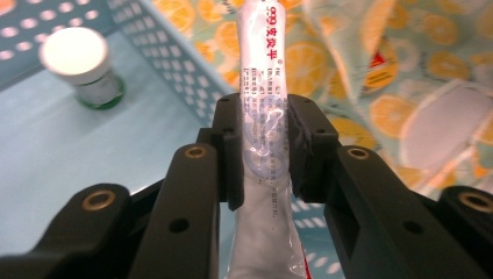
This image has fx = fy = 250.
Query: Before I do anything, I need to know how wide the small white-lidded jar at column 74, row 52 is. Report lengths in centimetres.
Result: 4 cm
Query: camera to the small white-lidded jar at column 74, row 52 distance pls
Report lengths in centimetres.
Result: 17 cm
